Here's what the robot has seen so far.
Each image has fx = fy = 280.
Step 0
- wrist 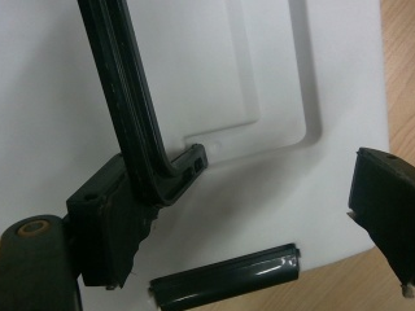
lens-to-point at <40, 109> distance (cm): 11.3
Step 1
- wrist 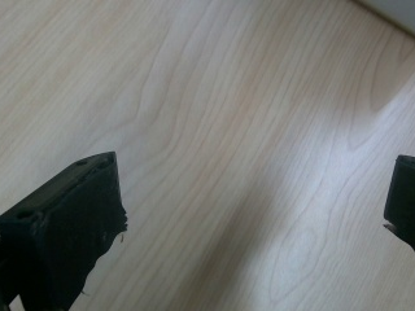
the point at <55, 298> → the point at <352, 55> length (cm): 18.9
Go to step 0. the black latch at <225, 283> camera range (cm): 12.7
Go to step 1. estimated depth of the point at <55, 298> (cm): 6.5
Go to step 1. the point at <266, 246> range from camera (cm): 15.2
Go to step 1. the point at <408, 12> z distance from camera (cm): 15.9
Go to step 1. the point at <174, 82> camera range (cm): 16.9
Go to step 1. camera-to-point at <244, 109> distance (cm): 16.5
